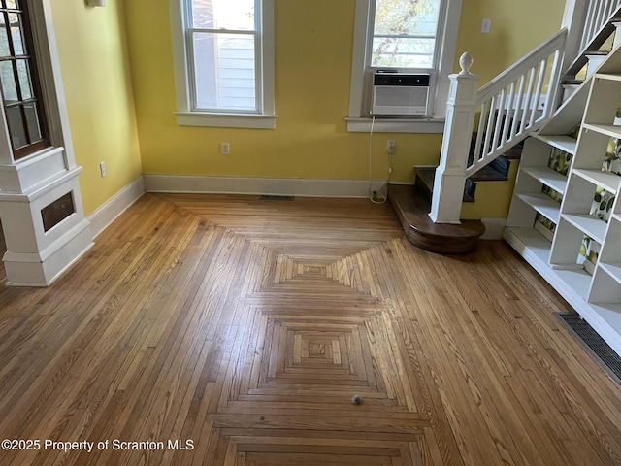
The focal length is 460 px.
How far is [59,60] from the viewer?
2973mm

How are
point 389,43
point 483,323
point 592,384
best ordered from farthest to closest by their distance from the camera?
point 389,43
point 483,323
point 592,384

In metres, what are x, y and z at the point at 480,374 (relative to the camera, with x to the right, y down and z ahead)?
(0.81, 0.67, 2.18)

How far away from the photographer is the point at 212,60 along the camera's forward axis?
4.20m

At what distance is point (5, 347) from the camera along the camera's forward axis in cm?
226

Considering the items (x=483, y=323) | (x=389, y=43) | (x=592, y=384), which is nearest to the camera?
(x=592, y=384)

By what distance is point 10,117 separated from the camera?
260 cm

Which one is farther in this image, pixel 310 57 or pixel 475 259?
pixel 310 57

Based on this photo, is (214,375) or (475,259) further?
(475,259)

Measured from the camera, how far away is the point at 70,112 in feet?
10.3

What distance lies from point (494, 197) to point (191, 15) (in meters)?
3.04

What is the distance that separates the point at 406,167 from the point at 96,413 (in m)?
3.49

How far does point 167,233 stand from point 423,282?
2025 mm

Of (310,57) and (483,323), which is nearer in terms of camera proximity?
(483,323)

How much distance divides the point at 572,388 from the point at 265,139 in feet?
10.8

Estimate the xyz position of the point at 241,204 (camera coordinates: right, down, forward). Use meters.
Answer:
(-0.66, -0.27, 4.37)

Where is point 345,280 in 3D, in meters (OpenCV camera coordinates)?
(0.23, 0.31, 3.04)

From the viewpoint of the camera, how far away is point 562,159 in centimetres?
343

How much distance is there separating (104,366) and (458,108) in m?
2.75

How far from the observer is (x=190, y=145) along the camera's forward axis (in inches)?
176

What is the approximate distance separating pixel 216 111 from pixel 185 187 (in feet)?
2.71

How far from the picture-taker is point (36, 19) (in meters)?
2.74

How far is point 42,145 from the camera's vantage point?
114 inches
